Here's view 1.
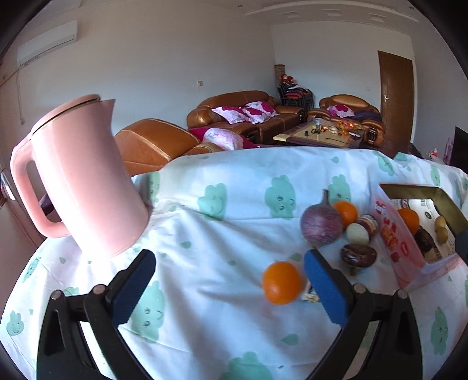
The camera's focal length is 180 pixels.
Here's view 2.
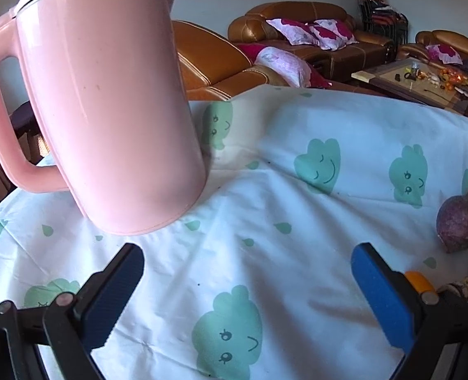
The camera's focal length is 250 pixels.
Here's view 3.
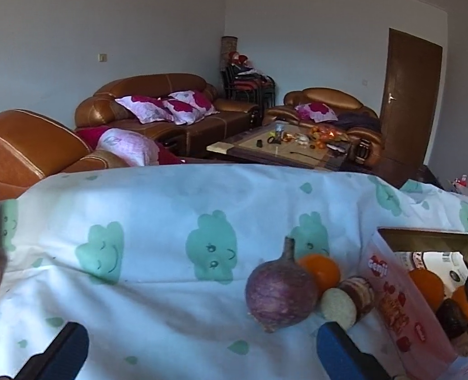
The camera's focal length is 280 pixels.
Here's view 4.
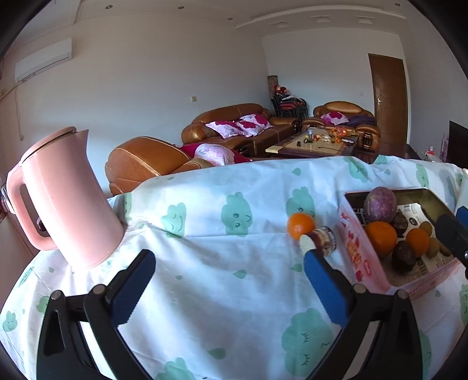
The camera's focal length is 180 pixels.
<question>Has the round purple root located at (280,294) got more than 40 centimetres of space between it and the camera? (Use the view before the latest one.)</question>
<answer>no</answer>
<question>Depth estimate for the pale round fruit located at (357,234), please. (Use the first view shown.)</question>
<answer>around 16.4 centimetres</answer>
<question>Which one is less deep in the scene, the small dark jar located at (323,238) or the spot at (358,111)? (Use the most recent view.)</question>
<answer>the small dark jar located at (323,238)</answer>
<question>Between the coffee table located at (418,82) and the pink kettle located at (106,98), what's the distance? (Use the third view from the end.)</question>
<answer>around 191.1 centimetres</answer>
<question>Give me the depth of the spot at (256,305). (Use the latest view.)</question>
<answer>around 14.9 centimetres</answer>
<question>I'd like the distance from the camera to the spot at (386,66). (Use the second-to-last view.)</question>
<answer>around 349.9 centimetres</answer>
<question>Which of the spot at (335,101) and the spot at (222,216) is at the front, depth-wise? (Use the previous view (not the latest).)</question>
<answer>the spot at (222,216)</answer>
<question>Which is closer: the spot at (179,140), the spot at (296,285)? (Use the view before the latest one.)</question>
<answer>the spot at (296,285)</answer>
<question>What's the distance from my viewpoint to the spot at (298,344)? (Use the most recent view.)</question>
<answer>around 10.3 centimetres</answer>
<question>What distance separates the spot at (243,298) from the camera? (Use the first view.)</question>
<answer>around 14.9 centimetres</answer>
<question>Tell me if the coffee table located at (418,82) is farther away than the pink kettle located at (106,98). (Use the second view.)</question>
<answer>yes</answer>
